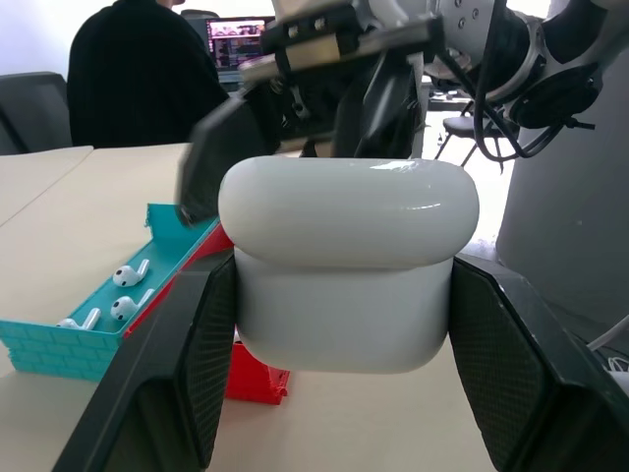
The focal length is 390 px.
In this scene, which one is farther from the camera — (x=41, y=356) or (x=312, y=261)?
(x=41, y=356)

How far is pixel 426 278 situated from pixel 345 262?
0.72 inches

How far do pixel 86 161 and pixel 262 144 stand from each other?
0.76 metres

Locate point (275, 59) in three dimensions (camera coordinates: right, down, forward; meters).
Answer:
(-0.014, -0.071, 0.151)

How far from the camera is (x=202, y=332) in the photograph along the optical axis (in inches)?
2.75

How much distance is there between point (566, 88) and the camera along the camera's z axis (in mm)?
282

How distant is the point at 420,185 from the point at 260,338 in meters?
0.05

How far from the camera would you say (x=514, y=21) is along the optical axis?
25.5 cm

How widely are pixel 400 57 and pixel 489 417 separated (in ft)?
0.38

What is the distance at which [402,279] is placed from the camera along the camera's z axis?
8.2 cm

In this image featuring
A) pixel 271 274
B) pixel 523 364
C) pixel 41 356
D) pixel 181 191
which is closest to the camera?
pixel 523 364

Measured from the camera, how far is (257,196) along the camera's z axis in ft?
0.25

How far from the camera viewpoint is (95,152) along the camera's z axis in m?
0.84

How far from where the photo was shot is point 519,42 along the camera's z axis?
0.26 m

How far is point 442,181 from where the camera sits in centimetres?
7.6

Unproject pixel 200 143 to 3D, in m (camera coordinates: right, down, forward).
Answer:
(-0.035, -0.031, 0.125)

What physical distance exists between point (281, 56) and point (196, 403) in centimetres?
13.0

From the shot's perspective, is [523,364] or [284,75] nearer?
[523,364]

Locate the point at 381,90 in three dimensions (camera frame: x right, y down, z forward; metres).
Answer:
(0.022, -0.047, 0.122)

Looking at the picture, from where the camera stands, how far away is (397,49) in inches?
5.33

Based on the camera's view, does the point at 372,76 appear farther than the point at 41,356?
No

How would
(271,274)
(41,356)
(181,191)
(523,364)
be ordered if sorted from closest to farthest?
(523,364), (271,274), (181,191), (41,356)

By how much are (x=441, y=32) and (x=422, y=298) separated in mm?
102
